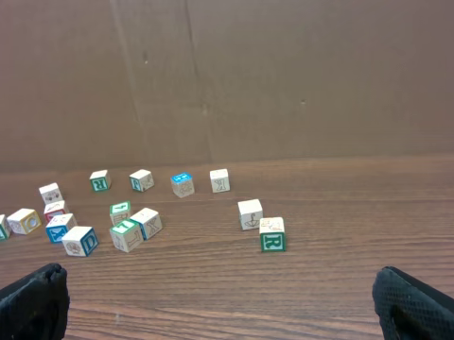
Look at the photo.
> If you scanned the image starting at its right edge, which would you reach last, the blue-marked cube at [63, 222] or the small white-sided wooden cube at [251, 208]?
the blue-marked cube
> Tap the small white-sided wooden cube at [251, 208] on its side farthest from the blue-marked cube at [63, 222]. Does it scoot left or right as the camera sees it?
left
